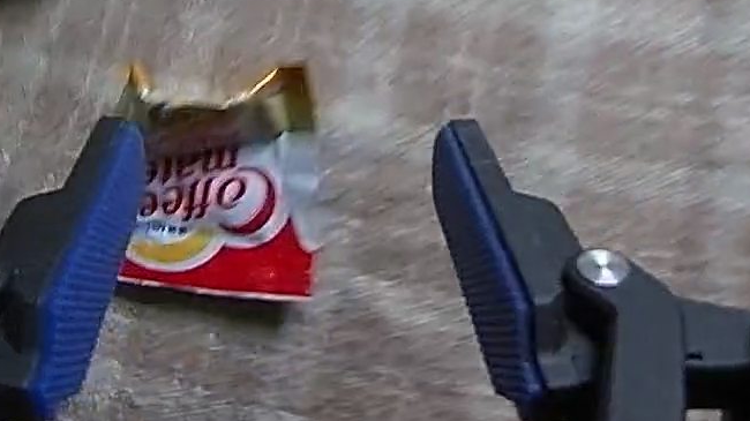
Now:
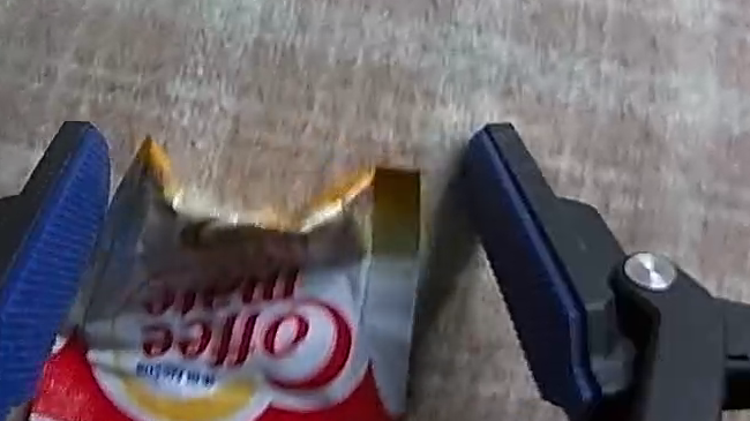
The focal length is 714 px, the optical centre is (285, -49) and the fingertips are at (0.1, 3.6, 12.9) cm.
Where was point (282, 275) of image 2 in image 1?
[227, 149]
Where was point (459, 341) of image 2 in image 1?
[373, 193]
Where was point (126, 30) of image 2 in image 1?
out of view
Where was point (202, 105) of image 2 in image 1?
[202, 26]
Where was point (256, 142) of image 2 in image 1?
[235, 49]
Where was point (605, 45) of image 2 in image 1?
out of view
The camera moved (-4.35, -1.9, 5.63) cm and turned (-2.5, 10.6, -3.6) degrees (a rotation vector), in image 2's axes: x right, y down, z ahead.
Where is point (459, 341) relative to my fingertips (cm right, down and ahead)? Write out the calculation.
In image 1: (373, 193)
Lens distortion: too large to triangulate
Depth ~ 11.0 cm
Right of the camera ~ 3.1 cm
Down from the camera ~ 6.9 cm
Offset = (right, down, depth) - fingertips = (3.1, 6.9, 11.0) - (0.1, 3.6, 12.9) = (3.0, 3.3, -1.9) cm
Would closing now pinch that exact spot? no
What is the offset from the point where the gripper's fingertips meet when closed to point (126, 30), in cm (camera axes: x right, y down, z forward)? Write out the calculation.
In image 1: out of view, so can't triangulate
Depth ~ 13.4 cm
Right of the camera = (x - centre x) * depth / focal length = (126 - 285) * 13.4 / 714 = -3.0 cm
Down from the camera = (y - centre y) * depth / focal length = (30 - (-49)) * 13.4 / 714 = 1.5 cm
Offset = (right, down, depth) - fingertips = (-3.0, 1.5, 13.4) - (0.1, 3.6, 12.9) = (-3.1, -2.1, 0.5) cm
Would closing now pinch that exact spot? no
